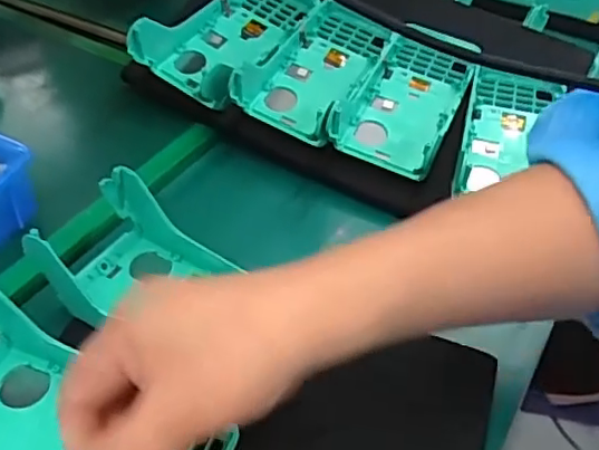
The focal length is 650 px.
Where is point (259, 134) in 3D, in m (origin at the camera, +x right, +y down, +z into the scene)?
(-0.032, -0.071, 0.510)

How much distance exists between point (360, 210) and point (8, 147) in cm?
25.4

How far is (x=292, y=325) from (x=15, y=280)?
221mm

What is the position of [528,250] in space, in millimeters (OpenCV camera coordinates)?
(99, 11, 282)

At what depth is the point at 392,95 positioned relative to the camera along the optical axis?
1.765ft

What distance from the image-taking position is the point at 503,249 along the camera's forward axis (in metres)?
0.280

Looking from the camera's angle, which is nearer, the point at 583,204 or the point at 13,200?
the point at 583,204

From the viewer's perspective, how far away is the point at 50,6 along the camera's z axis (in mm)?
684

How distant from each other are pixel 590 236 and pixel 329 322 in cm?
12.3

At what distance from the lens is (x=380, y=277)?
0.872 feet

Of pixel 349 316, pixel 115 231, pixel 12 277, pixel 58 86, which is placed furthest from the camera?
pixel 58 86

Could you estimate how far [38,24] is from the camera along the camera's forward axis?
0.663 meters

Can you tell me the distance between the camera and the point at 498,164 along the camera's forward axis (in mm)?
500

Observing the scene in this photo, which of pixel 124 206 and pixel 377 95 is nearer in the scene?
pixel 124 206

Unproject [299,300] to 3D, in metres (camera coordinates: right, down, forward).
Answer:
(0.000, 0.030, 0.259)

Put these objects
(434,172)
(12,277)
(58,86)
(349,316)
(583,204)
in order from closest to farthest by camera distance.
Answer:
1. (349,316)
2. (583,204)
3. (12,277)
4. (434,172)
5. (58,86)

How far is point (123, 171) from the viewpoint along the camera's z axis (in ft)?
1.347

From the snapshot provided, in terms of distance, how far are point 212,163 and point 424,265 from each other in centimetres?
28.1

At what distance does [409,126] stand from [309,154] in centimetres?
8.5

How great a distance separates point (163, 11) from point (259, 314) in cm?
66.2

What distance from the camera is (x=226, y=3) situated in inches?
22.58

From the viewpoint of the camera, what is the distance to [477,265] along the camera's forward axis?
278mm
